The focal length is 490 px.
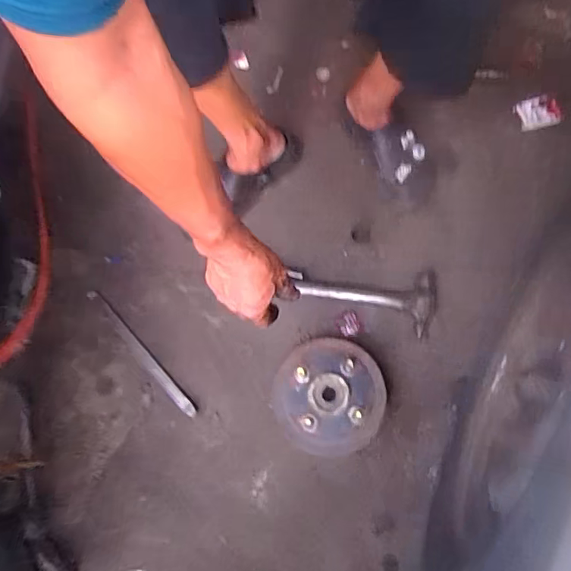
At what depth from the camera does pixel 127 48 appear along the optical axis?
0.298 m

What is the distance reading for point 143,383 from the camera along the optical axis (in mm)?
838

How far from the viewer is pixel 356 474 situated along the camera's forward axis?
763 millimetres

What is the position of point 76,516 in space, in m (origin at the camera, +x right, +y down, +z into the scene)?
(-0.306, 0.339, 0.769)

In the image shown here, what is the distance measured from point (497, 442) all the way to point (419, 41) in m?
0.460

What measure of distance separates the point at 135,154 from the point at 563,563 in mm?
321

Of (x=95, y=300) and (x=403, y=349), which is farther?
(x=95, y=300)

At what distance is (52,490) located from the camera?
77.0 cm

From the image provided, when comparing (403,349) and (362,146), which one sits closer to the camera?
(403,349)

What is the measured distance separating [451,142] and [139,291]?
1.986 ft

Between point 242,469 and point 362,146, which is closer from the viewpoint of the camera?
point 242,469

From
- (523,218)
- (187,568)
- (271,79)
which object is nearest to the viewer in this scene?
(187,568)

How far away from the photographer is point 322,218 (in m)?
0.828

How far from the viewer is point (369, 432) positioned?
692mm

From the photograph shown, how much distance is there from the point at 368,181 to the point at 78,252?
0.511 meters

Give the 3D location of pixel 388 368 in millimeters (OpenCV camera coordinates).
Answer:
(165, 131, 782)

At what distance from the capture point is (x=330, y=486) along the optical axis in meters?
0.764

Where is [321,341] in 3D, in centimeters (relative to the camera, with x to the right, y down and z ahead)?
(5.6, 8.3, 74.5)

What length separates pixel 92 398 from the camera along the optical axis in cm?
82.2

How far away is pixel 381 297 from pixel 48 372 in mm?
536

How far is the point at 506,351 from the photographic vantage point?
0.609 metres

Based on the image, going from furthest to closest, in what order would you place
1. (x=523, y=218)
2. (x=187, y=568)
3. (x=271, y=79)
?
(x=271, y=79)
(x=523, y=218)
(x=187, y=568)

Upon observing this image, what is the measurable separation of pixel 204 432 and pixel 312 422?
0.612ft
